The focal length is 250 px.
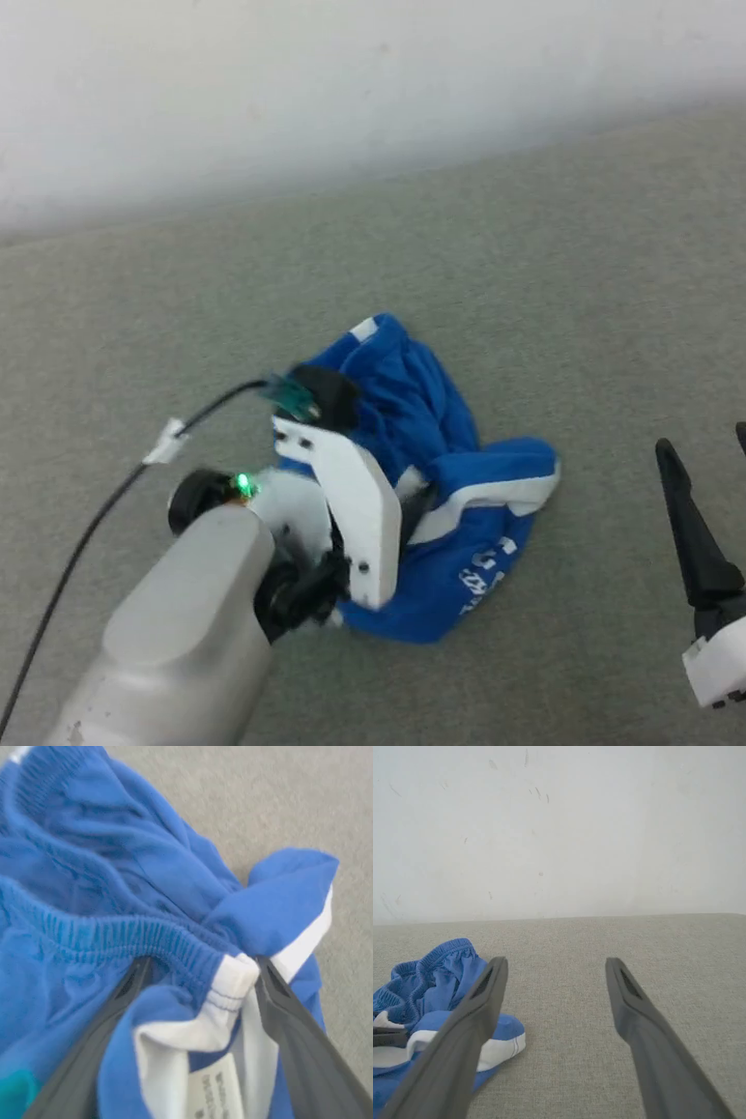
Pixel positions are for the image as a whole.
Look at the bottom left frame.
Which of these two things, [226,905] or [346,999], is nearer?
[226,905]

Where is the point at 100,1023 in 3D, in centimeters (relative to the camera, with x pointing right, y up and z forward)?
(-2.4, -2.5, 7.2)

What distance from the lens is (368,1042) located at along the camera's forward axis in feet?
0.556

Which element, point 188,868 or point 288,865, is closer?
point 188,868

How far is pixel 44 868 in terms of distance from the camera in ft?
0.381

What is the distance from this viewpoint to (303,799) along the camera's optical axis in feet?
0.716

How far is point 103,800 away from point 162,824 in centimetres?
2.8

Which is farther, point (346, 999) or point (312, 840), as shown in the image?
point (312, 840)

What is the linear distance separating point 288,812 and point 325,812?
48 millimetres

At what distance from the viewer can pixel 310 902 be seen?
116 mm

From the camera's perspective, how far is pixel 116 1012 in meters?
0.075

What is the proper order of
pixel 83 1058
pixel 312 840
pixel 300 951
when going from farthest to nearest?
1. pixel 312 840
2. pixel 300 951
3. pixel 83 1058

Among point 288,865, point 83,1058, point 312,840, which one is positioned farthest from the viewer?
point 312,840

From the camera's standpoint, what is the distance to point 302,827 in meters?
0.206

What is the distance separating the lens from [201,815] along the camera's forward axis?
175mm

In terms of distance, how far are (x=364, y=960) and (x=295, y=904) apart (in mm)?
125

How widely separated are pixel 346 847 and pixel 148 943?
0.216 metres

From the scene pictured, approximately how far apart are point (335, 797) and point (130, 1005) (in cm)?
27.4

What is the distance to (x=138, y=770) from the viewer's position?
0.173 meters

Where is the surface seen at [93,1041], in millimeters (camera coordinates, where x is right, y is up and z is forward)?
(-24, -28, 67)

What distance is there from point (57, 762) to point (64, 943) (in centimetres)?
8.2

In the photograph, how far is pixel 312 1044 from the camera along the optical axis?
0.063 metres

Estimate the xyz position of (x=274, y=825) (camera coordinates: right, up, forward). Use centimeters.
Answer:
(6.8, 8.4, 19.5)
